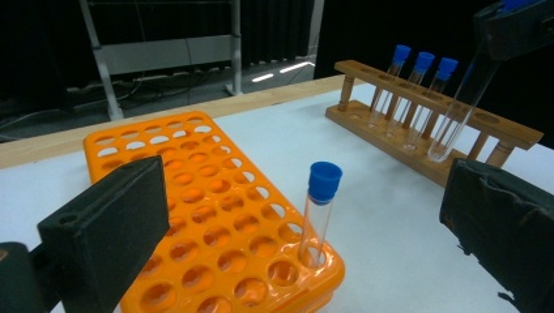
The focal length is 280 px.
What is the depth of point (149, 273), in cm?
17.1
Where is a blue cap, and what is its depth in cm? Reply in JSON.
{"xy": [325, 172], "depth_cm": 14.5}
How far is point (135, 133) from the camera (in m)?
0.291
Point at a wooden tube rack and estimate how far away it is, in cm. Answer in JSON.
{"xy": [349, 114], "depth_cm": 42.7}
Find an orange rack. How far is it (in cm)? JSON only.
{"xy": [224, 266], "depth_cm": 17.7}
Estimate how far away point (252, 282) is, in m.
0.168
